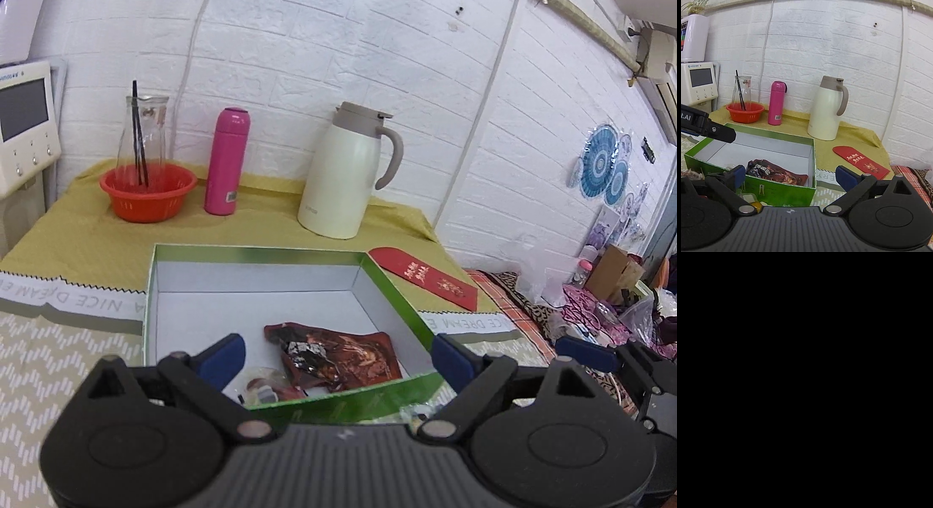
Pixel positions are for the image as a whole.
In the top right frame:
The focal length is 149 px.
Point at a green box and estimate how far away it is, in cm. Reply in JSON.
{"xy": [787, 193], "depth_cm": 24.0}
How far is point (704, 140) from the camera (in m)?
0.323
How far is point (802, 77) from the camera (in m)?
0.655
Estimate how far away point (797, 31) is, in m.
0.584
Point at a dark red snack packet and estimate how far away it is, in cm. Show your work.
Position in the image: (774, 173)
Endpoints: (747, 165), (807, 180)
Apparent span = √((807 − 747)² + (180 − 165)²) = 62 px
True span ≈ 14.4 cm
Distance = focal length × true span ÷ apparent span = 149 × 14.4 ÷ 62 = 34.6 cm
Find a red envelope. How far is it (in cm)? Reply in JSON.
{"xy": [860, 161], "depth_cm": 45.9}
